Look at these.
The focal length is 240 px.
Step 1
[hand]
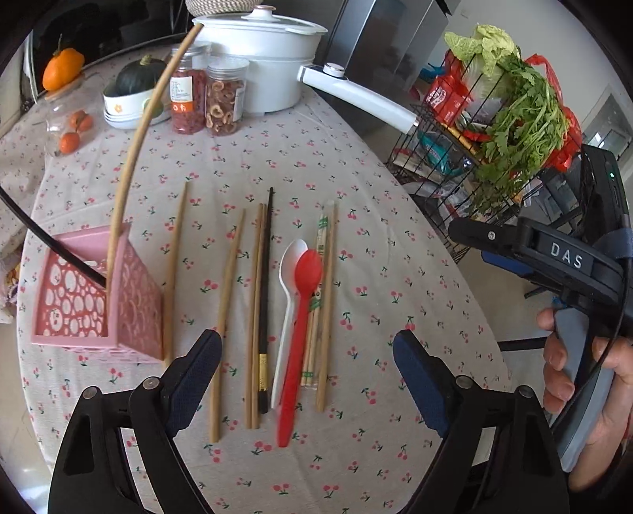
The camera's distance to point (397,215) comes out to 33 centimeters.
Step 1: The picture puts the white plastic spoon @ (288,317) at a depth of 22 centimeters.
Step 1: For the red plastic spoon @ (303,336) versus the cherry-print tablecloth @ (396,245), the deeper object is the cherry-print tablecloth.
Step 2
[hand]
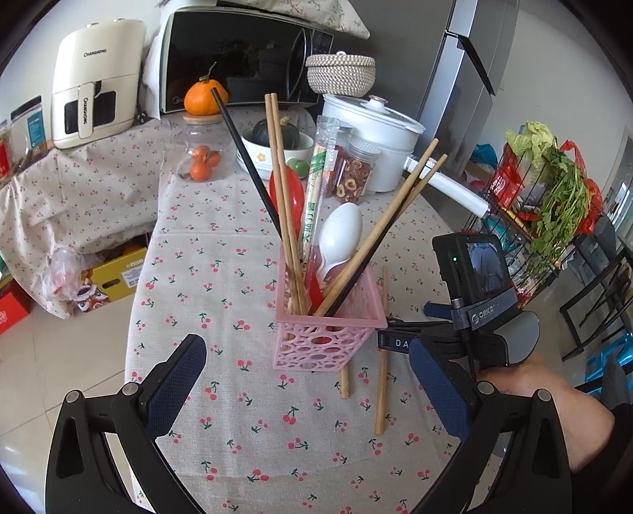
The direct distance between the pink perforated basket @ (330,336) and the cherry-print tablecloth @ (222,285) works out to 16 centimeters.
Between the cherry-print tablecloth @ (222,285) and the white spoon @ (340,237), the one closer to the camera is the white spoon.
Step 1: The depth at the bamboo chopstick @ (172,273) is 21 centimeters.
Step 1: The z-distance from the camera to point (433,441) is 19 centimeters.
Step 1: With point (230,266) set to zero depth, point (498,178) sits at 4 centimeters.
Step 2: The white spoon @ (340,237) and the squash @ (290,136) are 34 centimeters apart.
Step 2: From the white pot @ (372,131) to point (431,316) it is 34 centimeters.
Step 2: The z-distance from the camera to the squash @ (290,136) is 43 centimeters.
